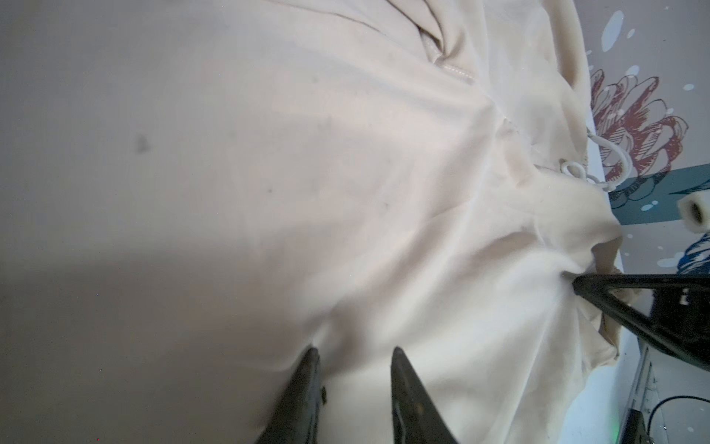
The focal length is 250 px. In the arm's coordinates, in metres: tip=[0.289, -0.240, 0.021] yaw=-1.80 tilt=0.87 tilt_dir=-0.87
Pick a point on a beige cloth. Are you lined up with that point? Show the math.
Beige cloth: at (279, 176)
Where the gripper would land if lowered vertically: (338, 354)
Gap right in the picture ≈ -0.028 m
Gap up in the picture ≈ 0.064 m
Picture right, in the arm's axes = (cos(yaw), sin(yaw)) = (cos(-1.80), sin(-1.80)) = (-0.227, -0.974)
Picture up, in the arm's axes = (-sin(yaw), cos(yaw)) = (0.974, -0.227)
Move = gap right · picture right + gap up · picture up = -0.028 · (-0.227, -0.974) + 0.064 · (0.974, -0.227) = (0.069, 0.013) m
Target = tip + move = (0.289, -0.240) + (0.069, 0.013) = (0.358, -0.227) m
Length of the move = √(0.069² + 0.013²) = 0.070 m
Lined up (within 0.02 m)? 0.070 ≥ 0.02, so no
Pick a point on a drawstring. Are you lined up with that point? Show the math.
Drawstring: at (573, 167)
Where the gripper would land if lowered vertically: (338, 354)
Gap right in the picture ≈ 0.295 m
Gap up in the picture ≈ 0.137 m
Picture right, in the arm's axes = (cos(yaw), sin(yaw)) = (cos(-1.80), sin(-1.80)) = (-0.227, -0.974)
Picture up, in the arm's axes = (-sin(yaw), cos(yaw)) = (0.974, -0.227)
Move = gap right · picture right + gap up · picture up = 0.295 · (-0.227, -0.974) + 0.137 · (0.974, -0.227) = (0.066, -0.318) m
Target = tip + move = (0.289, -0.240) + (0.066, -0.318) = (0.355, -0.558) m
Length of the move = √(0.066² + (-0.318)²) = 0.325 m
Lined up (within 0.02 m)? 0.325 ≥ 0.02, so no
